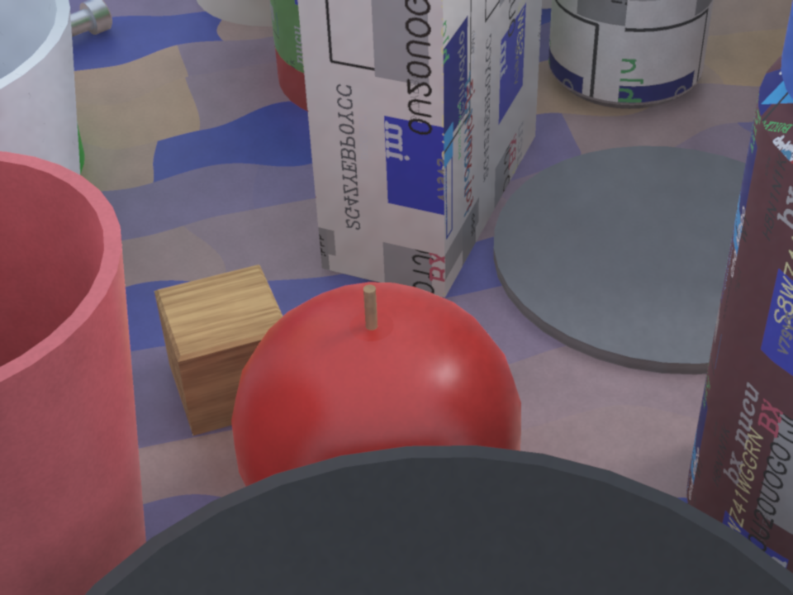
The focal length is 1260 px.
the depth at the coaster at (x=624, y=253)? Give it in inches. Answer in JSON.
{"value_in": 14.2}

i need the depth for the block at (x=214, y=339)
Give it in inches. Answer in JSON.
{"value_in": 11.9}

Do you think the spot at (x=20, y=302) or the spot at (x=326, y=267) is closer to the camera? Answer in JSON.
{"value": "spot at (x=20, y=302)"}

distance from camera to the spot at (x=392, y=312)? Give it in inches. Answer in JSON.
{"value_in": 10.3}

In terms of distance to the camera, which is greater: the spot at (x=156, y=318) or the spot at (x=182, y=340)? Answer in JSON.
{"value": "spot at (x=156, y=318)"}

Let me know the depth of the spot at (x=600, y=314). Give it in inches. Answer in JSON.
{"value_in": 13.4}

